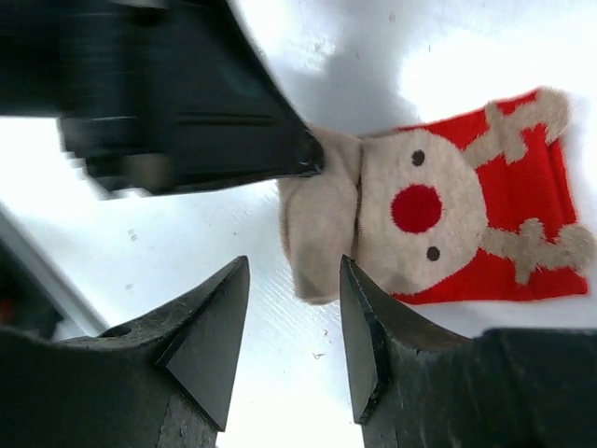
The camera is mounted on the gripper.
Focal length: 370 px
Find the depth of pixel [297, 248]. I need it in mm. 171
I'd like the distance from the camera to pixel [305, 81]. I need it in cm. 19.5
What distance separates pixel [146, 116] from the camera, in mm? 101
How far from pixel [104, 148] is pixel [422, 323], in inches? 3.5
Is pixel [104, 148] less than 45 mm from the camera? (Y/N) N
